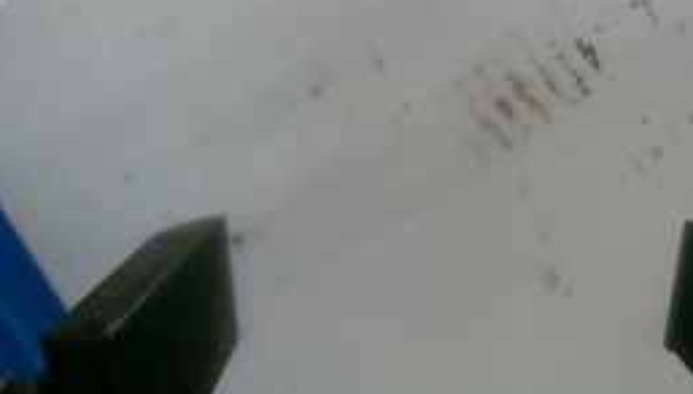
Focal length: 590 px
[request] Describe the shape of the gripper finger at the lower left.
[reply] Blocky, with flat faces and angled edges.
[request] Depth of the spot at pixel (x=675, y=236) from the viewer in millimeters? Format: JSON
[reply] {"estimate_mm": 255}
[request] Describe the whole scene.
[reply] A pale, whitish surface fills most of the view, with brown marks and specks scattered over it, mostly toward the upper right. Dark gripper fingers show at the lower left and the right edge, and part of a blue object is visible at the far left.
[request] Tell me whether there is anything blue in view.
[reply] Yes, there is something blue at the left edge.
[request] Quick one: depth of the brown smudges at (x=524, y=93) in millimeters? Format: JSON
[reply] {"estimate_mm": 263}
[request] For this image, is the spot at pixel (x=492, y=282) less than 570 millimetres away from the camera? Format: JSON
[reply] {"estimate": true}
